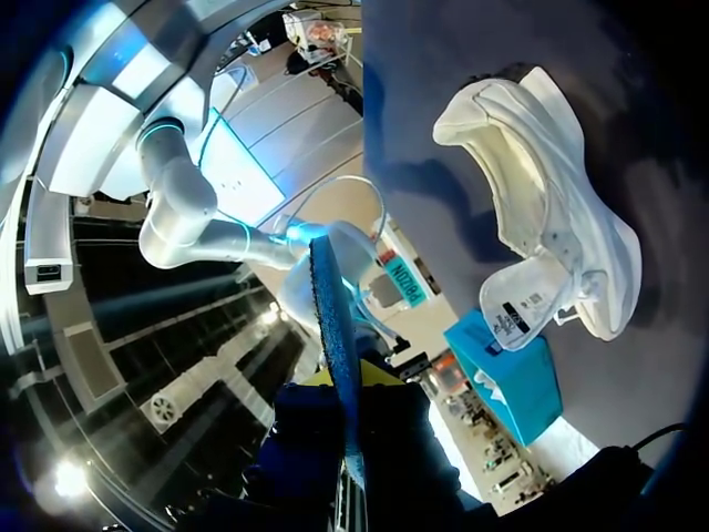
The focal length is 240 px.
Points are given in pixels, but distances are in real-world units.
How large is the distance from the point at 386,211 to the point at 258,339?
6.32 metres

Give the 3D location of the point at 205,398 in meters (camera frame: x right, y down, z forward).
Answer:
(-3.106, 2.676, 3.689)

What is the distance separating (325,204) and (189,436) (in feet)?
15.52

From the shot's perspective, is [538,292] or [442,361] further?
[442,361]

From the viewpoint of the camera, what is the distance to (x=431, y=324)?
99.57 inches

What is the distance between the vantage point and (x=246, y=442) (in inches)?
153.26

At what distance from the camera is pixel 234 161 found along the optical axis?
1.53 metres

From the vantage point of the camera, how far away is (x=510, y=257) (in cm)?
34.8

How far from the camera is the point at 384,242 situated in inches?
78.28

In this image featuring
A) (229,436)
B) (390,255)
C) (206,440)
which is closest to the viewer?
(390,255)

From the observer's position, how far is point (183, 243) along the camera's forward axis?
1.134 ft

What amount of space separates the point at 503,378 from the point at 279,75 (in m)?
3.08

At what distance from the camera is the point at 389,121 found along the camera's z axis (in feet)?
1.37

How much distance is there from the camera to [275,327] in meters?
7.10

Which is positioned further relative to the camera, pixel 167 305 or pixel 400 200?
pixel 167 305

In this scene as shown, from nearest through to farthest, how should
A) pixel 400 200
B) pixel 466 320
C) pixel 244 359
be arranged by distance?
pixel 466 320, pixel 400 200, pixel 244 359

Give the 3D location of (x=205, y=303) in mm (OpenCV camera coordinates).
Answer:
(-3722, 798, 5055)

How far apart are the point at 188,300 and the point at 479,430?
9.24 m

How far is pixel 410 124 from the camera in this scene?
363 millimetres

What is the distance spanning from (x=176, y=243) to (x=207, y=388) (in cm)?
521.4

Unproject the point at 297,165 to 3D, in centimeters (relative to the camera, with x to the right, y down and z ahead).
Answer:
(-52.6, -100.7, 202.9)

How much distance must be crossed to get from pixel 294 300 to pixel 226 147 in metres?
1.73

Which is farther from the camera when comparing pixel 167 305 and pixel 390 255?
pixel 167 305
